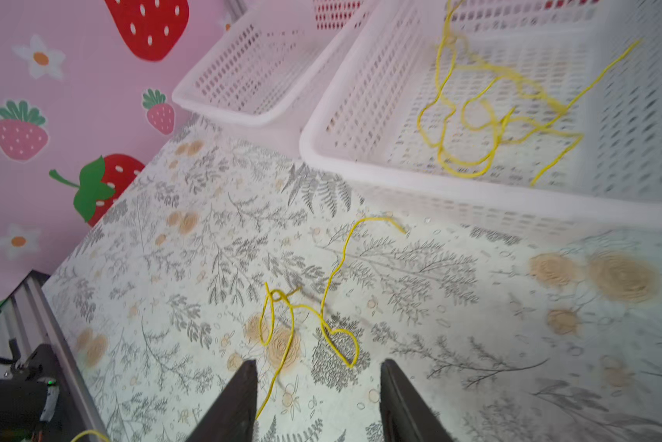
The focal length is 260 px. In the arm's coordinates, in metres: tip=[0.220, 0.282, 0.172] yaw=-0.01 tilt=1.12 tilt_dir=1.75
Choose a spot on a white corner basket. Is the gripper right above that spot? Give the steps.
White corner basket: pixel (623, 181)
Spot straight below the gripper: (384, 401)
Gap right in the picture ~ 0.195 m
Gap up in the picture ~ 0.118 m
Picture right, in the arm's axes = (cos(yaw), sin(yaw)) = (cos(-0.01), sin(-0.01)) = (1.000, -0.010)
Picture up, in the arm's axes = (-sin(yaw), cos(yaw)) = (0.010, 1.000)
Move = gap right * picture right + gap up * picture up = 0.195 * (1.000, -0.010) + 0.118 * (0.010, 1.000) = (0.196, 0.116) m
Target = tip + move = (0.220, 0.282) + (0.196, 0.116) = (0.416, 0.398) m
Length of the move = sqrt(0.196**2 + 0.116**2) = 0.228 m
Lined up (within 0.02 m)? 0.228 >= 0.02, so no
